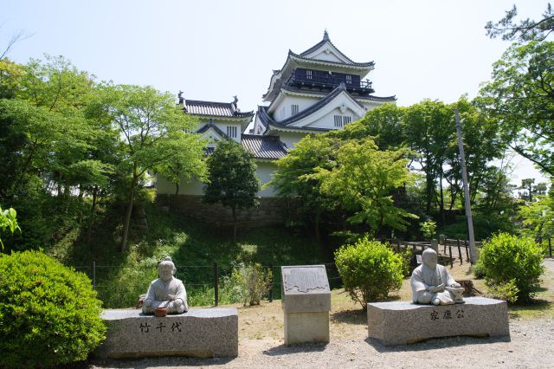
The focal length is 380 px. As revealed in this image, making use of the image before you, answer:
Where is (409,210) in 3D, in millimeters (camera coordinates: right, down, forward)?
(8805, 1692, 24922)

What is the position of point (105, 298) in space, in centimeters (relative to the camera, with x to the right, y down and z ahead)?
(-638, 422, 1395)

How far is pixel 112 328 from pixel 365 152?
12.1 metres

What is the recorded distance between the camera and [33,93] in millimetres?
14484

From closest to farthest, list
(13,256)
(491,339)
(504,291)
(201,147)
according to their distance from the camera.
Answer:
(13,256) → (491,339) → (504,291) → (201,147)

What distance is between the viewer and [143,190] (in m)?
20.5

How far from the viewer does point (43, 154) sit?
13477mm

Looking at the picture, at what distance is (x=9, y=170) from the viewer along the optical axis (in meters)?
13.1

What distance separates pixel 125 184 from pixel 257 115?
22614 millimetres

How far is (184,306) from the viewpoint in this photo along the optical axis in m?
6.04

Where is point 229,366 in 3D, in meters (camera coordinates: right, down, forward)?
(-0.68, 2.62, 5.40)

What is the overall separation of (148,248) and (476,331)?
51.6 feet

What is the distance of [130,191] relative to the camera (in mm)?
17656

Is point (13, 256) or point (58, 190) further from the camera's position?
point (58, 190)

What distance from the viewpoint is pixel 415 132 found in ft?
83.4

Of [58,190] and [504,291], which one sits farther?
[58,190]

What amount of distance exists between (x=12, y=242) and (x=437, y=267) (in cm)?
1278

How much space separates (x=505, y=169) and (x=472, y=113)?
22.7ft

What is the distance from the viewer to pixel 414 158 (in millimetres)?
25656

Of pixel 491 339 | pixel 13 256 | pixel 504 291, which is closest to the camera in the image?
pixel 13 256

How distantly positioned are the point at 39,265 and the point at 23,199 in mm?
9399

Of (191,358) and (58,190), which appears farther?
(58,190)

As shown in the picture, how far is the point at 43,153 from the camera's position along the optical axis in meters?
13.5
